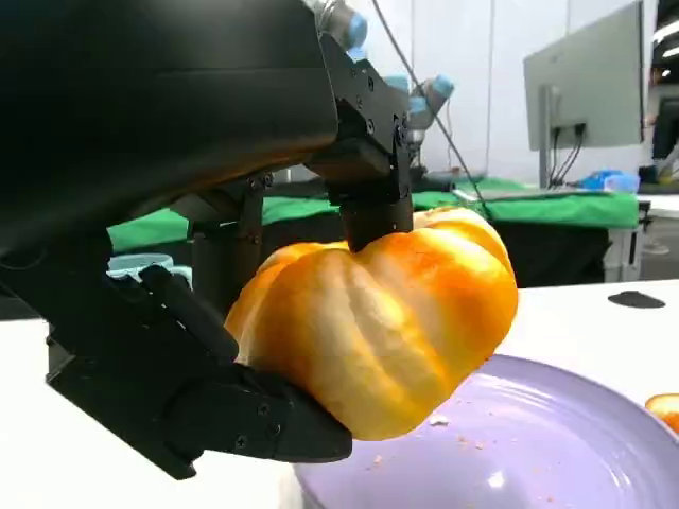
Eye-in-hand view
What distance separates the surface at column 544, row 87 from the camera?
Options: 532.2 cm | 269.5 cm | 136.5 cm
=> 136.5 cm
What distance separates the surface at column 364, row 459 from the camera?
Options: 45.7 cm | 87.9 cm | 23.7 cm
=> 23.7 cm
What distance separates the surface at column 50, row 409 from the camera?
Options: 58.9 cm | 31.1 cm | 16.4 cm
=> 31.1 cm
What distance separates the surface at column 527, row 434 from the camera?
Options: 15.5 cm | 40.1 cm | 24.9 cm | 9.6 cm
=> 24.9 cm
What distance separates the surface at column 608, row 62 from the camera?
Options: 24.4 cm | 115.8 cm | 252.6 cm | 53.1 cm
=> 115.8 cm
